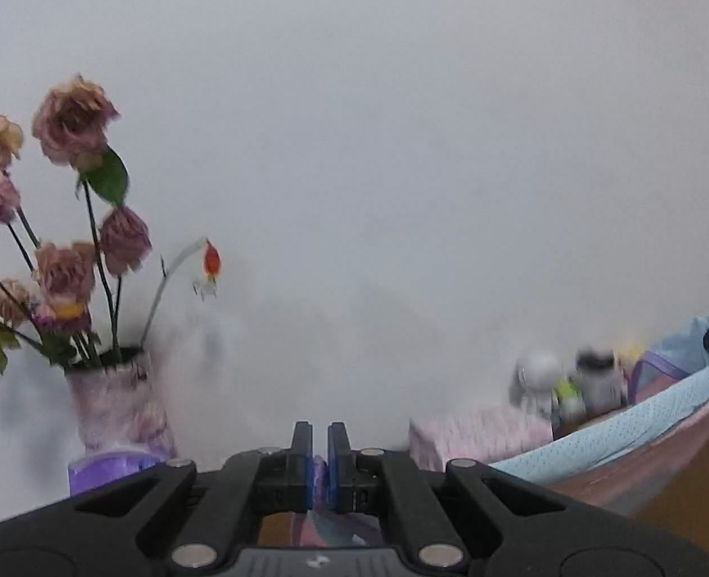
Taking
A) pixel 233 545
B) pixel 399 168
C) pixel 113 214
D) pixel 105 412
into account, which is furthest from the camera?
pixel 399 168

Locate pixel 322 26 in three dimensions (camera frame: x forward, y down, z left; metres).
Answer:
(0.583, -0.426, 0.042)

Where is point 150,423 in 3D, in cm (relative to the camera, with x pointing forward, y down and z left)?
(48.3, 17.3, 26.7)

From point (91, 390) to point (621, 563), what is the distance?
1.794ft

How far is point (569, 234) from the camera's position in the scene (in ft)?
2.383

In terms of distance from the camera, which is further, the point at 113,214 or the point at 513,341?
the point at 513,341

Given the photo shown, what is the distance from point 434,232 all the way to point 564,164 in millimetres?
318

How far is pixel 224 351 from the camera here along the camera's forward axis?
60.1 cm

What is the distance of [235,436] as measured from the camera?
2.023 ft

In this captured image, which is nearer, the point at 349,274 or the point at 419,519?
the point at 419,519

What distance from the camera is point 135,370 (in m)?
0.472

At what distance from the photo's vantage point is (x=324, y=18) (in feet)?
1.911

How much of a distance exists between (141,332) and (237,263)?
18.0cm

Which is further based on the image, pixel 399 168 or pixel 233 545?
pixel 399 168

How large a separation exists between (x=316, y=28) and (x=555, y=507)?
0.697m

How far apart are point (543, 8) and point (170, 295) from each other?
2.994ft

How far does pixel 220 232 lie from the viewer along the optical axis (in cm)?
58.3

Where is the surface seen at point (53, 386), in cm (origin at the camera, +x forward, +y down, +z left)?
(53.7, 14.7, 48.5)

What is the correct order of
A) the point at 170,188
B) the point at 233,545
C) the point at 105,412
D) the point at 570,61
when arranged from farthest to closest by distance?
the point at 570,61
the point at 170,188
the point at 105,412
the point at 233,545

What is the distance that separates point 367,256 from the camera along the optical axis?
0.637m

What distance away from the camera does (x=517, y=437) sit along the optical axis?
48.4 centimetres

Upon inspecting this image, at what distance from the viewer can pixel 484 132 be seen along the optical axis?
0.663m

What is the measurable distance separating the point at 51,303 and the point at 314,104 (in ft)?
1.496
